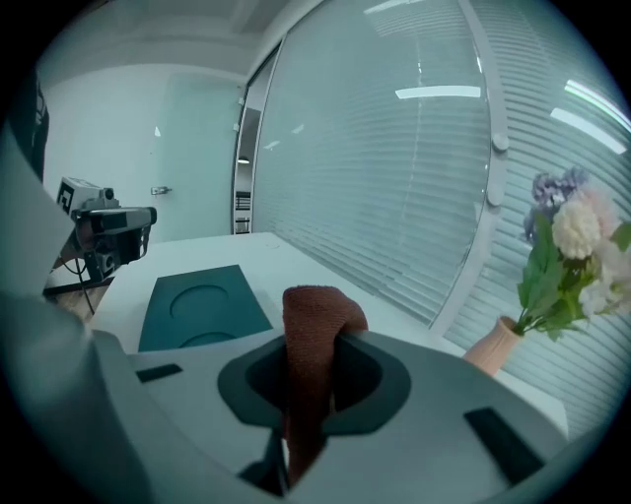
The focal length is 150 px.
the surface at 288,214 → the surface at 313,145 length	30.0 cm
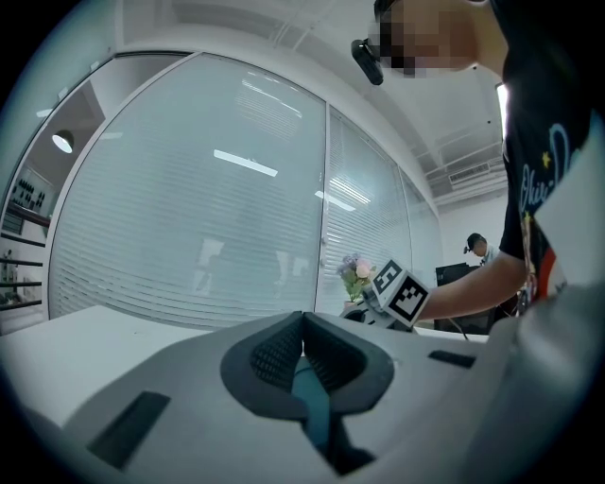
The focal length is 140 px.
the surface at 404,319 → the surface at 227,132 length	80.8 cm
